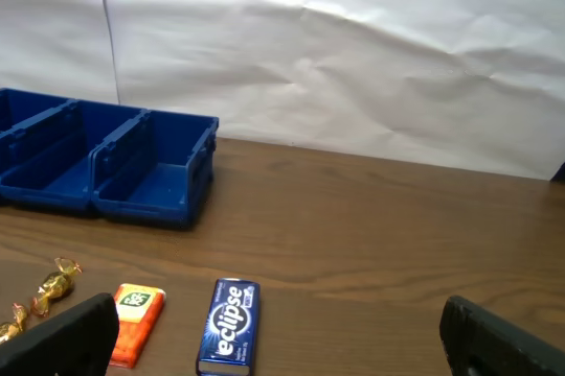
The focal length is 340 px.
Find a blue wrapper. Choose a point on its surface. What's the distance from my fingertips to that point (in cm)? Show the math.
Where the fingertips would meet: at (282, 296), depth ≈ 9.9 cm
Blue wrapper: at (226, 353), depth ≈ 23.4 cm
Forward = object depth − fingertip depth = 23.4 − 9.9 = 13.5 cm
Right of the fingertips ≈ -3.8 cm
Down from the fingertips ≈ 8.1 cm
Straight-line distance = √(forward² + right² + down²) = √(13.5² + (-3.8)² + 8.1²) = 16.2 cm
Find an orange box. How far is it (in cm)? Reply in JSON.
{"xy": [135, 320], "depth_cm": 9.4}
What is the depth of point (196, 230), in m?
0.39
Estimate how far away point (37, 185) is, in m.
0.40
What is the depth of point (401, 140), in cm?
60.5
